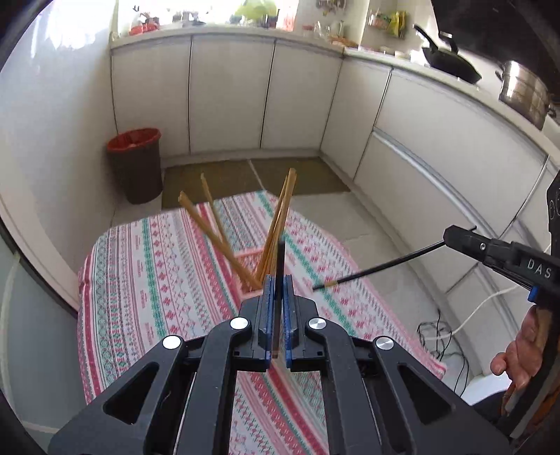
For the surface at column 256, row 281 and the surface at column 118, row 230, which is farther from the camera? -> the surface at column 118, row 230
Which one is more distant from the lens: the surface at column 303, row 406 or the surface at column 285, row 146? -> the surface at column 285, row 146
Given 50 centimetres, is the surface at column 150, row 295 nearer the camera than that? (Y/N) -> Y
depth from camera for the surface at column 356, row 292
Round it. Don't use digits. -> forty-two centimetres
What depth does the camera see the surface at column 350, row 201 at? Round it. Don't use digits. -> one hundred thirteen centimetres
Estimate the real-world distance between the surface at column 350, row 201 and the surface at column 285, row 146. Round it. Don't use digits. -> fifty-two centimetres
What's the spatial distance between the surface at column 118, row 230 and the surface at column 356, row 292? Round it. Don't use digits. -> fifty-seven centimetres
